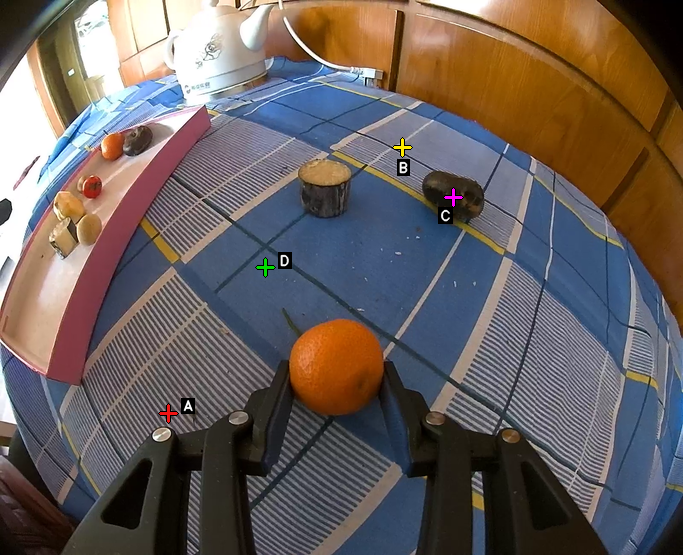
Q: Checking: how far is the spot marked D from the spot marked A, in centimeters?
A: 10.1 cm.
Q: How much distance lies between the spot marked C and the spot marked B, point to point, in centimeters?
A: 10.6 cm.
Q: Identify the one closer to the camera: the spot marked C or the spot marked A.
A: The spot marked A.
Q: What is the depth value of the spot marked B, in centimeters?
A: 21.7 cm.
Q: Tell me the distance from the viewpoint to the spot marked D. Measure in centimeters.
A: 15.1 cm.
